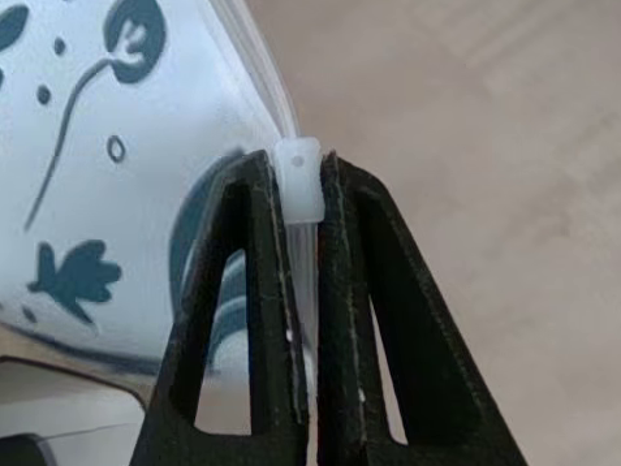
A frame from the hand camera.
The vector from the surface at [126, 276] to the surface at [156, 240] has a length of 0.6 inches.
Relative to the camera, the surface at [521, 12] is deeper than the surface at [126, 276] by 4.3 inches.
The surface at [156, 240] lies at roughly 6.4 inches from the camera.
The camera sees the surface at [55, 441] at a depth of 29.7 inches.
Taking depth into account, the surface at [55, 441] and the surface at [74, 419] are 1.0 inches apart.
